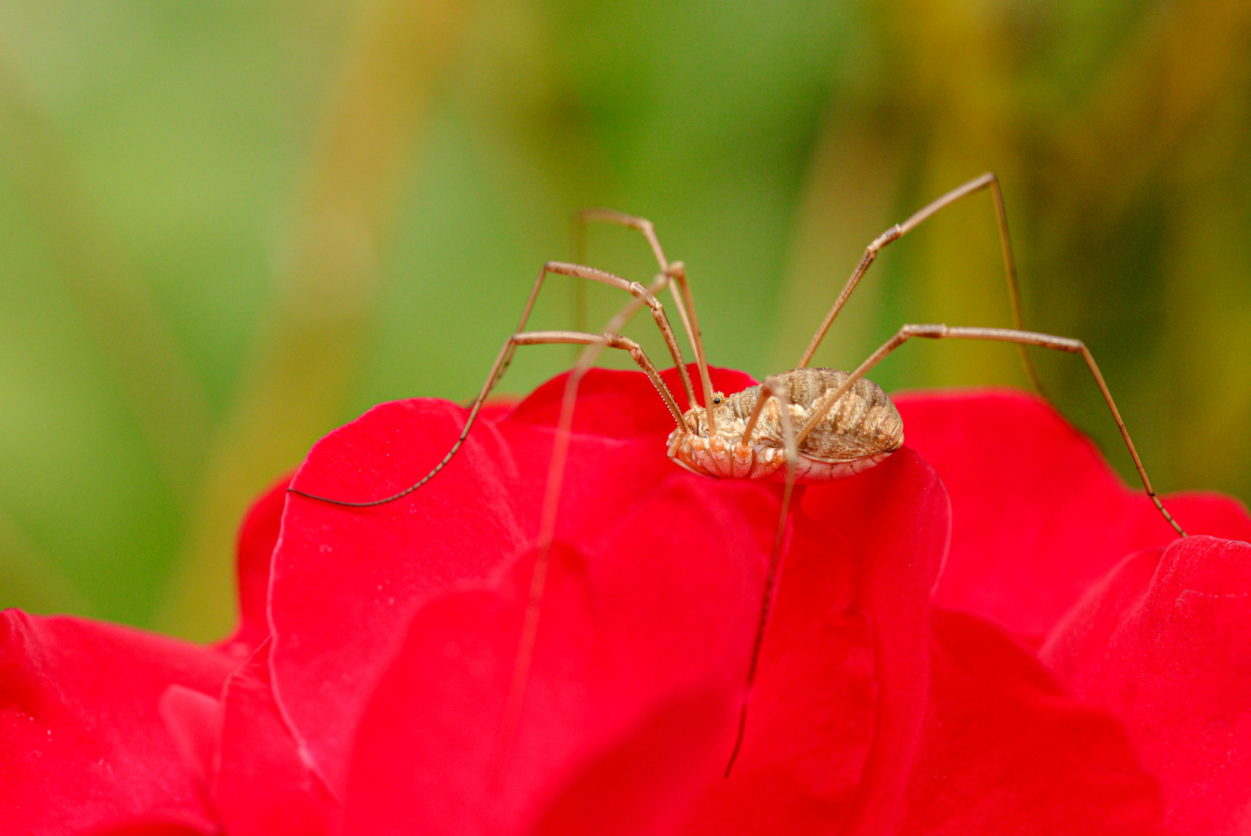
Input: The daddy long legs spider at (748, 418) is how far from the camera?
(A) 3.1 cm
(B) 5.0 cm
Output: B
